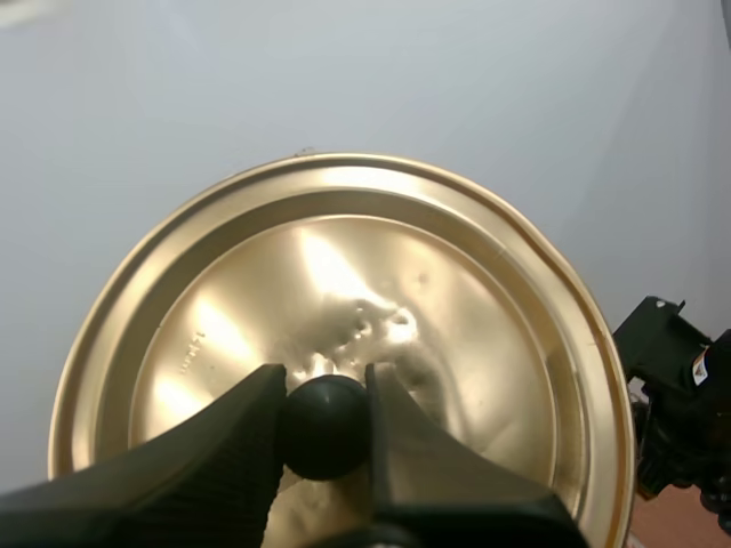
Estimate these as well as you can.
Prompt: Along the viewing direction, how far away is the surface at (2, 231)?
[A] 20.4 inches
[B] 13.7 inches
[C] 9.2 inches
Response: B

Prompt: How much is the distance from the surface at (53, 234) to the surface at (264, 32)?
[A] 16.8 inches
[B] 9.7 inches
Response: B

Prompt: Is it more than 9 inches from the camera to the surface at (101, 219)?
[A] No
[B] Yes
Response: B

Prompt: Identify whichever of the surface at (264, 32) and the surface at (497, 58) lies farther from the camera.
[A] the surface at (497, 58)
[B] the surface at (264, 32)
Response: A

